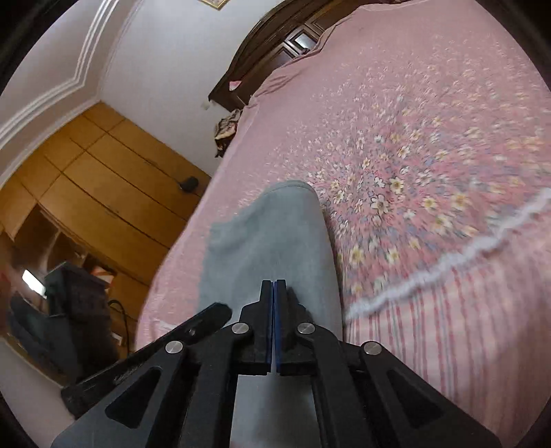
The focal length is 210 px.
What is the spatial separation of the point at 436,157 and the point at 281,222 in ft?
0.424

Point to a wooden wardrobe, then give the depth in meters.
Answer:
[103,193], 1.646 meters

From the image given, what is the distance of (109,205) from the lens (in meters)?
1.654

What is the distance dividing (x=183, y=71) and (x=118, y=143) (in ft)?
3.926

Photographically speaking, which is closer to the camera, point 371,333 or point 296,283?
point 371,333

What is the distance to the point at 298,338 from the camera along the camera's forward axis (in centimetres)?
7.5

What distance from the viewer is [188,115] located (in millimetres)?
2224

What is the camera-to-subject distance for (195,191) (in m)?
2.557

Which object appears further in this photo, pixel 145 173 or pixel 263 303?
pixel 145 173

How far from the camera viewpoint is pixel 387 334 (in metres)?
0.088

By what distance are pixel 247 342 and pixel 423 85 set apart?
27.3 centimetres

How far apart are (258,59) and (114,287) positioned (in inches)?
102.51

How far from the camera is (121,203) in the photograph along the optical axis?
176.5cm

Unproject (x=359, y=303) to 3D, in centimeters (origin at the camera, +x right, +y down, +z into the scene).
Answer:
(4.9, 4.0, 11.2)

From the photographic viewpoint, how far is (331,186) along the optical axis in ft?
0.617

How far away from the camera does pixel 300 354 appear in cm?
6.9

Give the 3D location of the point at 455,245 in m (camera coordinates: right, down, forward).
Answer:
(0.093, 0.006, 0.080)
